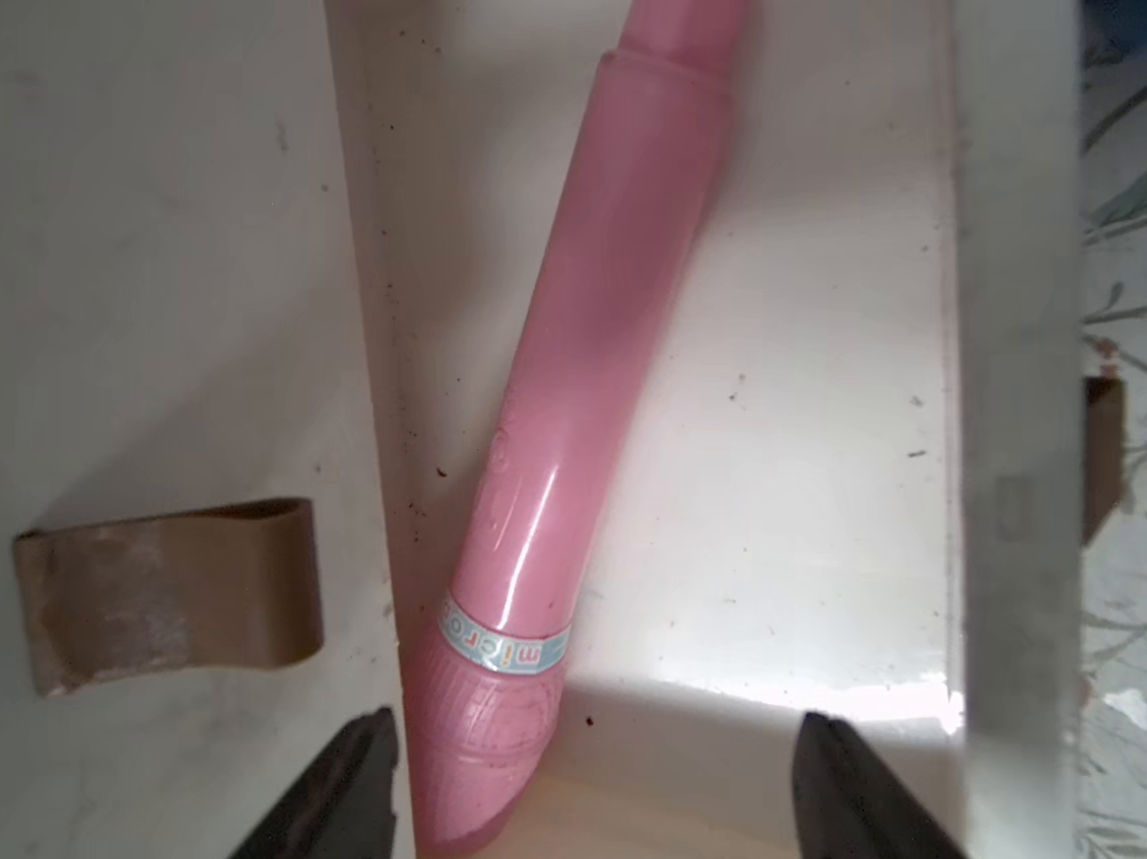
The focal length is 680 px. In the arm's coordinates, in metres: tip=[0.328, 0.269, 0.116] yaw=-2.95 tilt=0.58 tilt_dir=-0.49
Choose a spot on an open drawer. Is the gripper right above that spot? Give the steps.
Open drawer: pixel (1006, 192)
Going straight down, the gripper lands at: (779, 527)
Gap right in the image ≈ 0.046 m
Gap up in the image ≈ 0.073 m
Image right, in the arm's axes = (cos(yaw), sin(yaw)) = (cos(-2.95), sin(-2.95)) = (-0.982, -0.190)
Image up, in the arm's axes = (-sin(yaw), cos(yaw)) = (0.190, -0.982)
Move = gap right × image right + gap up × image up = 0.046 × (-0.982, -0.190) + 0.073 × (0.190, -0.982) = (-0.031, -0.080) m
New position = tip + move = (0.328, 0.269) + (-0.031, -0.080) = (0.297, 0.189) m
Distance to move = √((-0.031)² + (-0.080)²) = 0.086 m
Lined up (within 0.02 m)? 0.086 ≥ 0.02, so no
